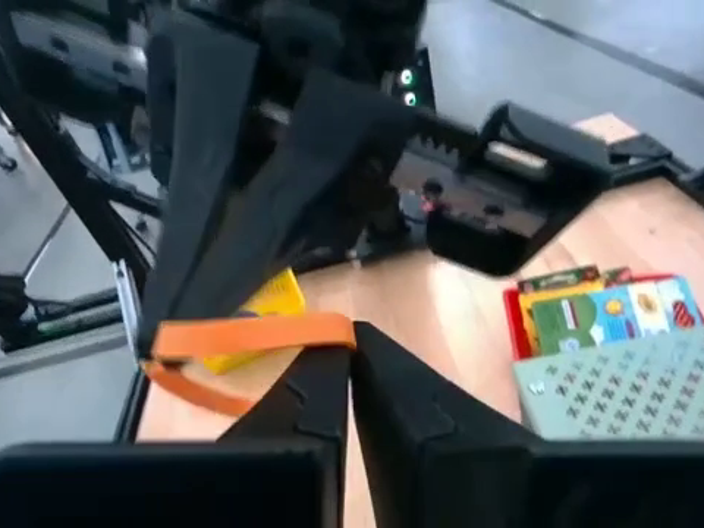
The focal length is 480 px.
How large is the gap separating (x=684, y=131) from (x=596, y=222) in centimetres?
199.9

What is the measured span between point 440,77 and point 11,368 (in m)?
3.071

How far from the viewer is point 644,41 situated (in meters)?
2.958

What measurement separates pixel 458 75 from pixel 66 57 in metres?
3.409

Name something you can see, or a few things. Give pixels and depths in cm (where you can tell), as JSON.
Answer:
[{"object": "colourful card box", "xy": [603, 317], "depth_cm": 41.7}, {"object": "orange rubber band", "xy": [251, 341]}]

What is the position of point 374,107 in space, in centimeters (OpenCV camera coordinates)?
(0.5, -3.9, 11.9)

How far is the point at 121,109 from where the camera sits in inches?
5.57

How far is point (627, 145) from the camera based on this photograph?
691 millimetres

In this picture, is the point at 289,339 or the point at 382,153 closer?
the point at 289,339

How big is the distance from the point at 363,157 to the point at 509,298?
0.393 metres

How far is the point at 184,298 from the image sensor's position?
109 mm

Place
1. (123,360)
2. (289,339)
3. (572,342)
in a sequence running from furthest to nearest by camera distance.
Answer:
(123,360)
(572,342)
(289,339)

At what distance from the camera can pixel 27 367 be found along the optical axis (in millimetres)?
1977

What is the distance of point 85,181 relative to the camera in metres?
0.558

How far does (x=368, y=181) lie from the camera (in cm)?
13.4

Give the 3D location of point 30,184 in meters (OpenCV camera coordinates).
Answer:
(-2.667, -0.664, 3.697)

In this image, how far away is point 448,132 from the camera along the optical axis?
0.134 meters

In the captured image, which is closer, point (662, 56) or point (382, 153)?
point (382, 153)
